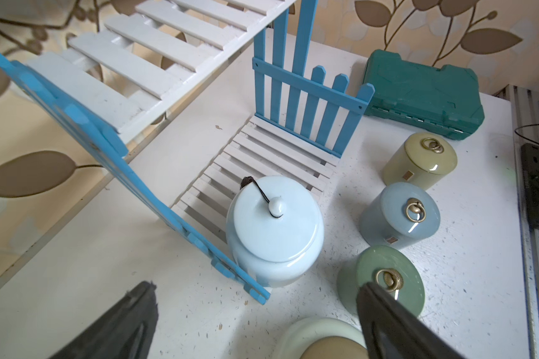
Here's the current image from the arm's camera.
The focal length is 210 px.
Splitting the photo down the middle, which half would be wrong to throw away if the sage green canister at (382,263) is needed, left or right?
right
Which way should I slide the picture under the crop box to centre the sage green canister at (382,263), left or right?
left
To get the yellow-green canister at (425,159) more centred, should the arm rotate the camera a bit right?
yes
